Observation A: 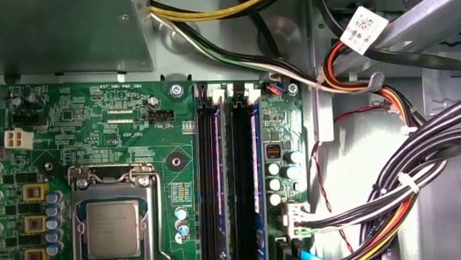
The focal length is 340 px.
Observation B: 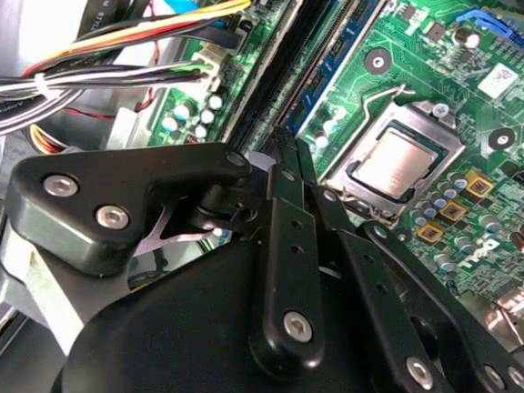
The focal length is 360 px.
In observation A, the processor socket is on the left.
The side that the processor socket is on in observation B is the right.
